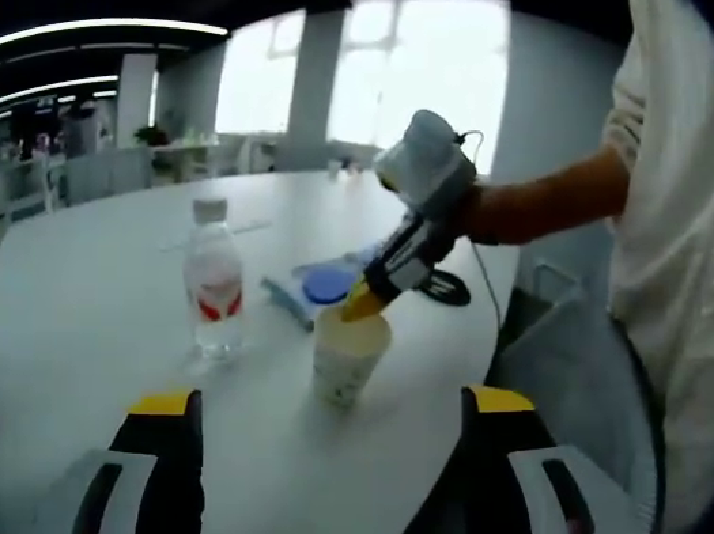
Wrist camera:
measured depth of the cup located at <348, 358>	22 centimetres.
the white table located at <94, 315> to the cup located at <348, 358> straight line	36 centimetres.
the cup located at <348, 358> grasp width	6 centimetres.
